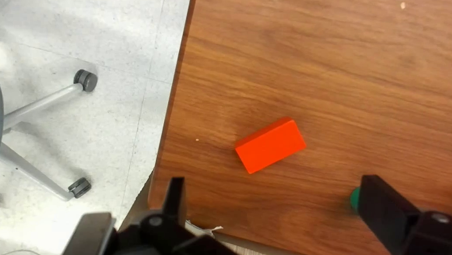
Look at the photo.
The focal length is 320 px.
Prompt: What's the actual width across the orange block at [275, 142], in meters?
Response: ~0.034 m

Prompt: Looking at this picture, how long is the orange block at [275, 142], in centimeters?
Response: ~6.0 cm

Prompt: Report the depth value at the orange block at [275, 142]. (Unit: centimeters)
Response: ~30.4 cm

